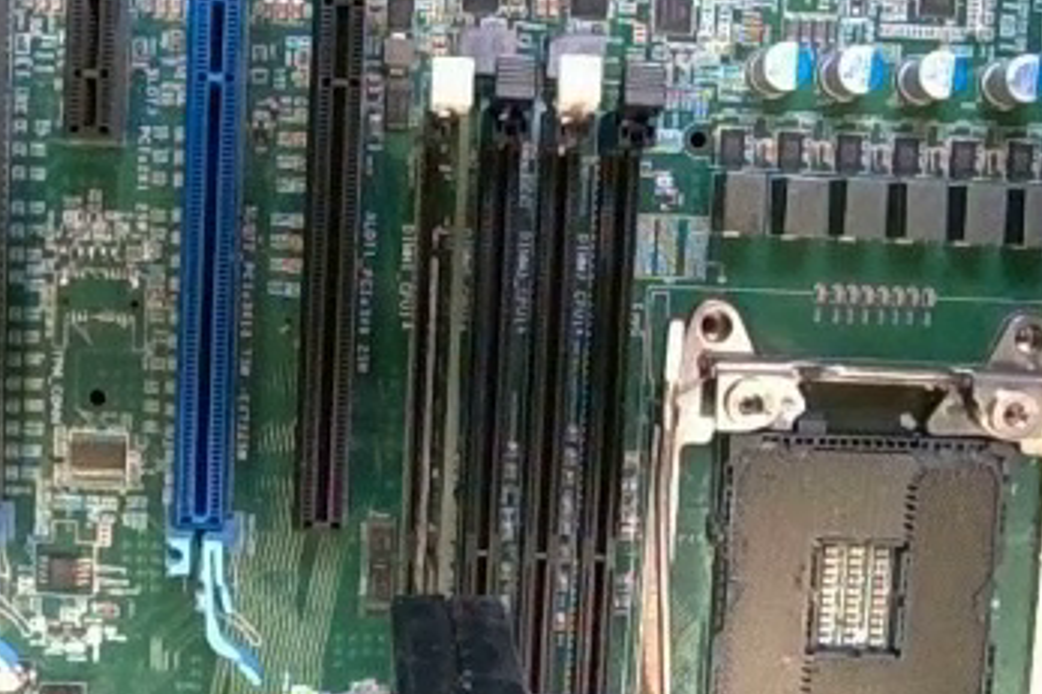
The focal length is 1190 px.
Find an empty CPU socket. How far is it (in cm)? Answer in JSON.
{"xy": [866, 584], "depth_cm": 20.8}
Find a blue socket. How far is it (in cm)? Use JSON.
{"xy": [205, 253], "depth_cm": 19.7}
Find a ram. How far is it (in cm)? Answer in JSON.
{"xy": [448, 313], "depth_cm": 20.2}
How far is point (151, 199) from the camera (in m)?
0.203
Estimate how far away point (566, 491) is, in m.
0.205
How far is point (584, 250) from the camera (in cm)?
20.3
